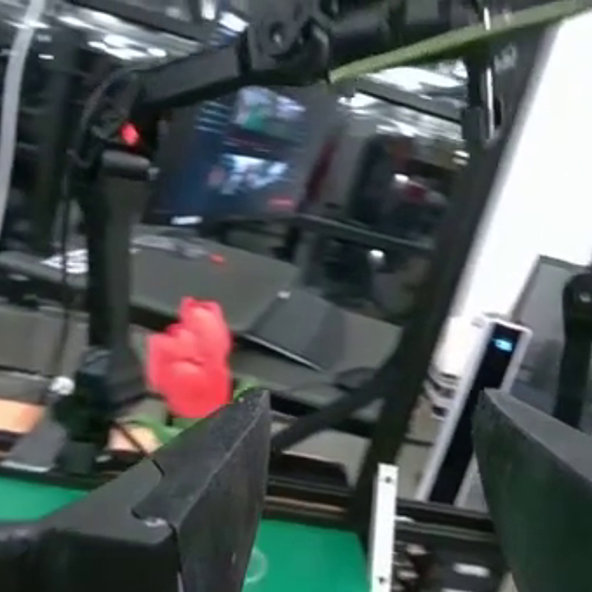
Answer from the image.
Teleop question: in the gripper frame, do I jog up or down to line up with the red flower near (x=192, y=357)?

In the tool frame, pointing straight at the red flower near (x=192, y=357) requires the gripper to move down.

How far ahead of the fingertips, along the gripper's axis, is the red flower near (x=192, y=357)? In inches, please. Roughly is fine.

Along the gripper's pointing direction, the red flower near (x=192, y=357) lies ahead of the fingertips by 9 in.

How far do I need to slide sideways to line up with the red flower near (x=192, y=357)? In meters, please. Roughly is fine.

Laterally, the red flower near (x=192, y=357) lies away from the gripper tips by 0.09 m left.

